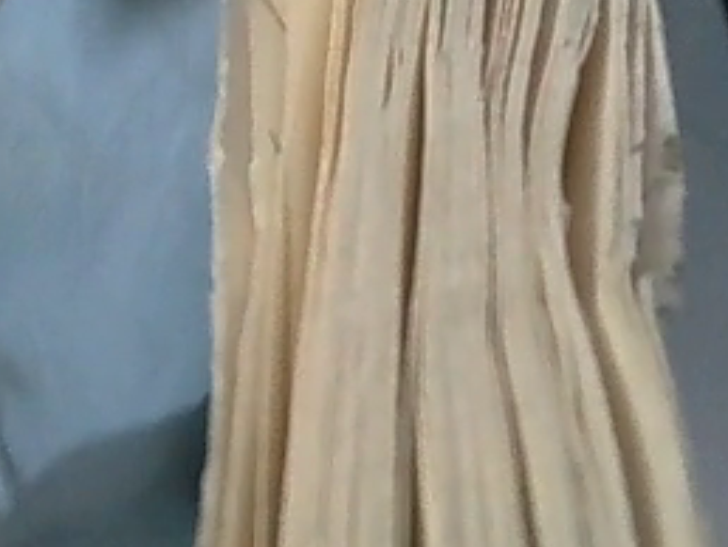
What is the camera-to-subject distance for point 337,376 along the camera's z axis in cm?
7.1

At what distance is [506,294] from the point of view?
74 millimetres

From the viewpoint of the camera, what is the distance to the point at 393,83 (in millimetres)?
81

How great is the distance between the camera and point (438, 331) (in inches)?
2.82
